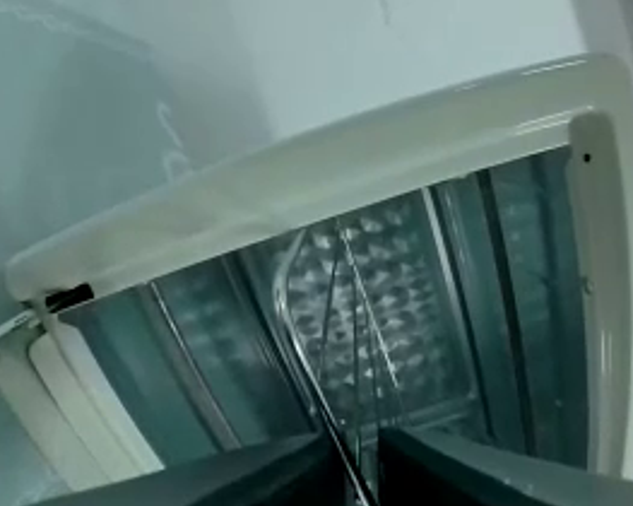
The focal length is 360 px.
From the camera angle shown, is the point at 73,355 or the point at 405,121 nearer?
the point at 405,121

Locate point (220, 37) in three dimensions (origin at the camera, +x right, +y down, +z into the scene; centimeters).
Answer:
(-13.2, -28.0, 43.4)

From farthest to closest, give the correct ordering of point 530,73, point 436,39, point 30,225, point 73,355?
point 436,39, point 30,225, point 73,355, point 530,73

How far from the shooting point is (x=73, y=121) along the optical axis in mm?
216

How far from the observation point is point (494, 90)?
93mm

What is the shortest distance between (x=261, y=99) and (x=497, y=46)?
0.32m

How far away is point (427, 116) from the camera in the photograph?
97 mm

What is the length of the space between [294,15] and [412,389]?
0.48 m

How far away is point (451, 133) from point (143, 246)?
10.4 centimetres

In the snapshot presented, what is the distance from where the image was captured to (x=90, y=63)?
0.797ft

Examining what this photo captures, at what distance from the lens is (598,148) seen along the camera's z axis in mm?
93

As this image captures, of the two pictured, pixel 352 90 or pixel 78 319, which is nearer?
pixel 78 319

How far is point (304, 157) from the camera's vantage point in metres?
0.10

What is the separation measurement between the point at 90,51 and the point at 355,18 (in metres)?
0.32

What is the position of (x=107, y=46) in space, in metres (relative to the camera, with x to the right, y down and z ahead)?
(-0.183, -0.173, 0.270)

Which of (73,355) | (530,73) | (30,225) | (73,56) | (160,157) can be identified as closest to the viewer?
(530,73)

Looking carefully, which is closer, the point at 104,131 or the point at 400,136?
the point at 400,136

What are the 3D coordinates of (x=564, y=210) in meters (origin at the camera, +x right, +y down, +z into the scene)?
(0.094, -0.016, 0.119)

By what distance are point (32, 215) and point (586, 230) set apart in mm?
250

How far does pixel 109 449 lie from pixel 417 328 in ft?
0.97

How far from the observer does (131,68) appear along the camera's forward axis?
30.6 cm

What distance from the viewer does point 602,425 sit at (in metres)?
0.12

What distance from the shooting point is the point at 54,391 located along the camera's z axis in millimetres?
125
